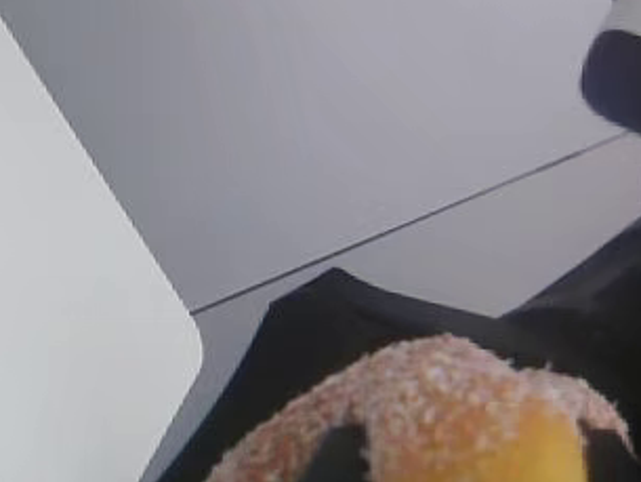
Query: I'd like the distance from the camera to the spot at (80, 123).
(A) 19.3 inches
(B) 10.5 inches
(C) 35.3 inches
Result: (C)
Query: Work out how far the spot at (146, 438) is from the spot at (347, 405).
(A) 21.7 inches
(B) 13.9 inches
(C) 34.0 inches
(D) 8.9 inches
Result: (A)
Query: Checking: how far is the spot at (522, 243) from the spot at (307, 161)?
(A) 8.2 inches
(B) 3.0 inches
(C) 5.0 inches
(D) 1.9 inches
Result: (A)
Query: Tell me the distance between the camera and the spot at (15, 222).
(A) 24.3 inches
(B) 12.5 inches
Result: (A)
